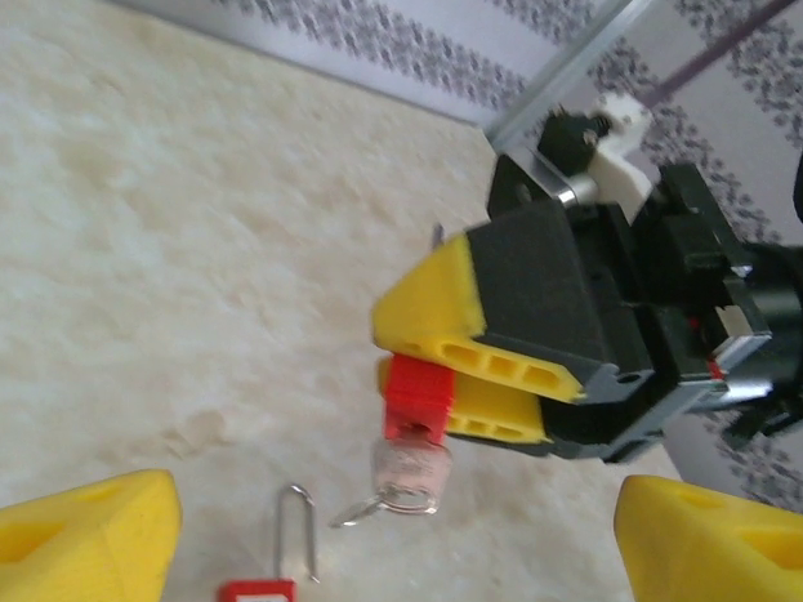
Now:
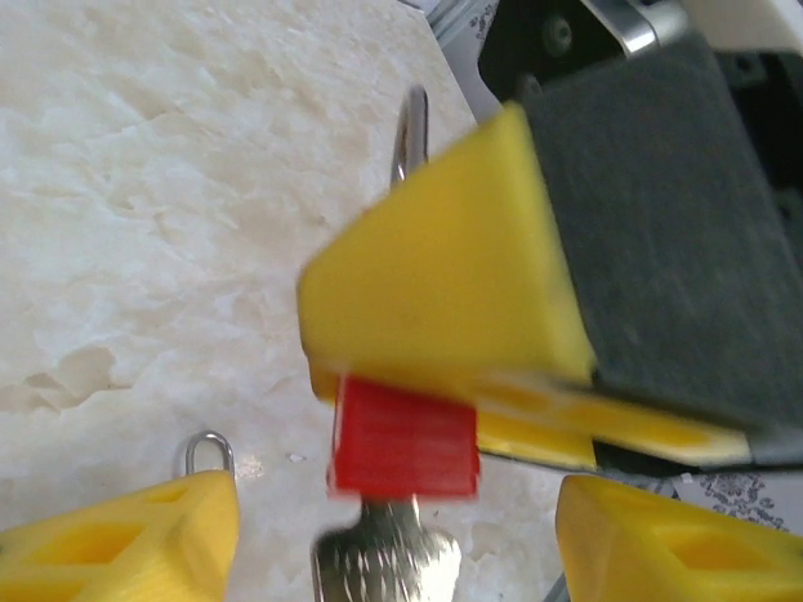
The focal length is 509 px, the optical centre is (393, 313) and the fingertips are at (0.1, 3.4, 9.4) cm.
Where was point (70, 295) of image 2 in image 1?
[195, 370]
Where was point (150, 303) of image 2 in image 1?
[251, 377]
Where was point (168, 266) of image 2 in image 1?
[266, 347]
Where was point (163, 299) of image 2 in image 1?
[261, 374]
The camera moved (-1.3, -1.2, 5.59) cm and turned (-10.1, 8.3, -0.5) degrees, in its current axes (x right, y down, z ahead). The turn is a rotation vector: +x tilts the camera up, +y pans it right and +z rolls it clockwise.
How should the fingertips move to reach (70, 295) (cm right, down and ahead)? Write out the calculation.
Same point in image 1: (195, 370)
Lens distortion: small, but the shift is too small to rely on once the turn is undone
Depth: about 26.0 cm
Right of the camera: about -16.7 cm
Down from the camera: about -0.9 cm
From the fingertips = (right, down, depth) - fingertips = (-16.7, -0.9, 26.0) - (0.1, 3.4, 9.4) = (-16.8, -4.3, 16.6) cm
Between the fingers? no
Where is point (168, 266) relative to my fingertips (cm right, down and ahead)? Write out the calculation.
Same point in image 1: (266, 347)
Lens distortion: small, but the shift is too small to rely on once the turn is undone
Depth: about 30.5 cm
Right of the camera = (x - centre x) * depth / focal length = (168 - 393) * 30.5 / 509 = -13.5 cm
Down from the camera = (y - centre y) * depth / focal length = (266 - 313) * 30.5 / 509 = -2.8 cm
From the fingertips = (right, down, depth) - fingertips = (-13.5, -2.8, 30.5) - (0.1, 3.4, 9.4) = (-13.6, -6.2, 21.1) cm
Between the fingers? no
